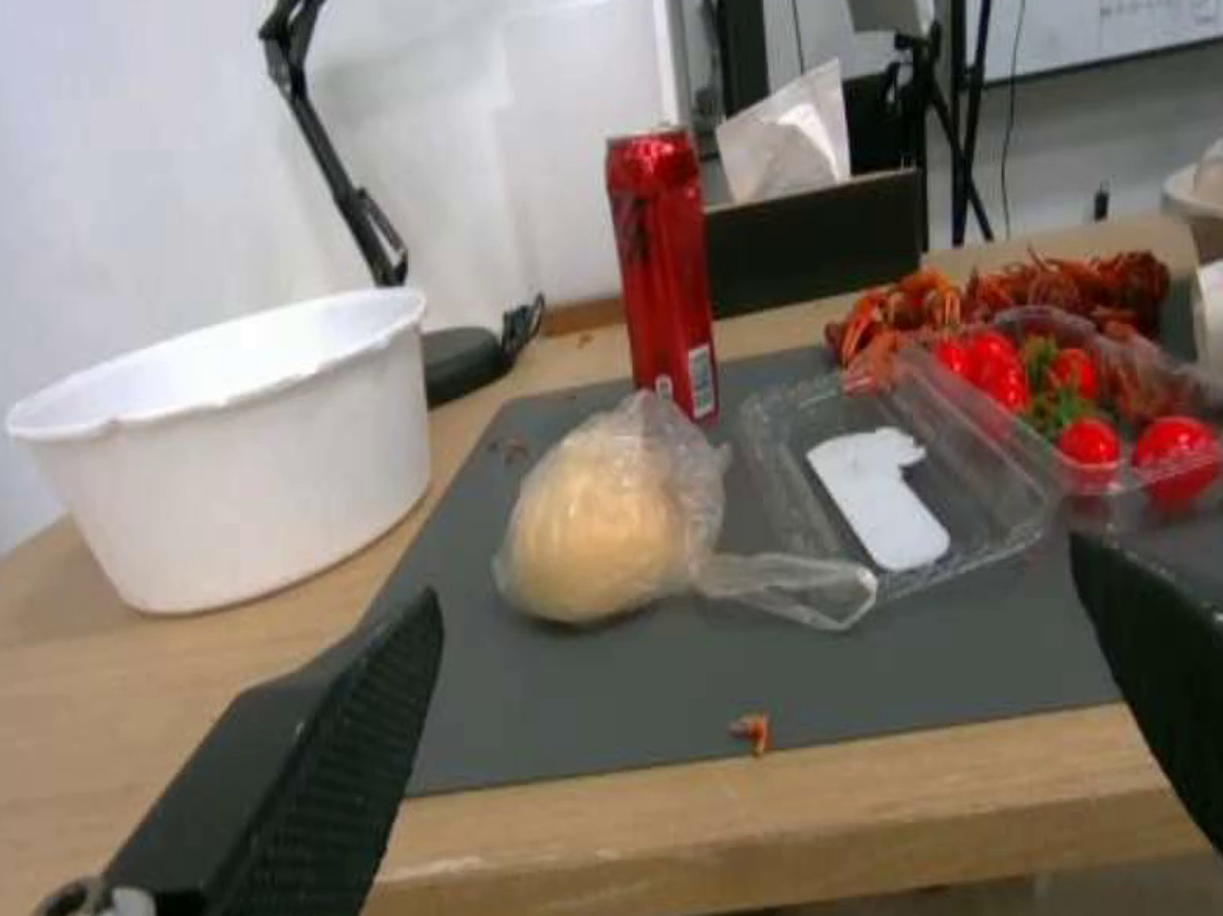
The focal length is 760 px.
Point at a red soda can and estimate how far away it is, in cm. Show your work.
Pixel: (655, 193)
Edges: (621, 281), (707, 272)
Span in pixels = sqrt((707 - 621)^2 + (281 - 272)^2) = 86 px
Real span ≈ 5.3 cm
Depth = focal length * real span / span in pixels = 760 * 5.3 / 86 = 46.8 cm
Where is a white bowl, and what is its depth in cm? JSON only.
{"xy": [245, 450], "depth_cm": 38.5}
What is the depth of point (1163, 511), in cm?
32.3
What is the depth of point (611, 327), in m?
0.777
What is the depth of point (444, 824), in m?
0.262
